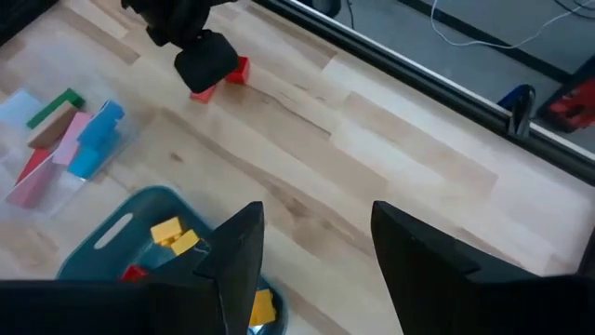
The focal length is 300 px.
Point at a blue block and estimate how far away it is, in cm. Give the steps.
Pixel: (98, 130)
Opposite edges: (85, 146), (118, 105)
Span in the image = √((118 − 85)² + (146 − 105)²) = 53 px
Physical span ≈ 6.6 cm
Distance = focal length × physical span / span in the image = 300 × 6.6 / 53 = 37.4 cm
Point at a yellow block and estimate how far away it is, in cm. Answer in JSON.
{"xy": [263, 315], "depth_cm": 30.9}
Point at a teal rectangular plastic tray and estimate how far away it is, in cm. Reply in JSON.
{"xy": [96, 263], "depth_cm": 31.5}
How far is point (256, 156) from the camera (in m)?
0.41
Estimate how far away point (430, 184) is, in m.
0.39
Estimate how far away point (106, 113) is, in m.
0.37
